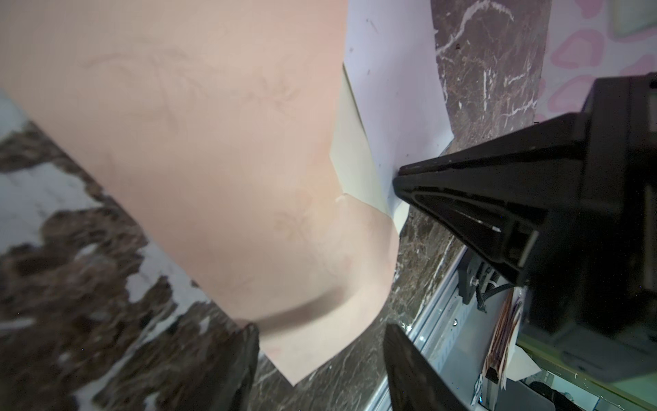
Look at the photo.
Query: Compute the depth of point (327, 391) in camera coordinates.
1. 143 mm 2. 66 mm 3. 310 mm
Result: 1
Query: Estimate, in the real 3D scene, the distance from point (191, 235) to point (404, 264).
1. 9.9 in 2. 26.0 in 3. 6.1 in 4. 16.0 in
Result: 3
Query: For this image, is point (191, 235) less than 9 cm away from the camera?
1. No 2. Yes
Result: 2
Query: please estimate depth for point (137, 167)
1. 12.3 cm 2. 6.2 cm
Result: 2
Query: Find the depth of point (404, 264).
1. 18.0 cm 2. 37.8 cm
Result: 1
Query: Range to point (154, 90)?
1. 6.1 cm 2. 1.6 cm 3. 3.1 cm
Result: 1
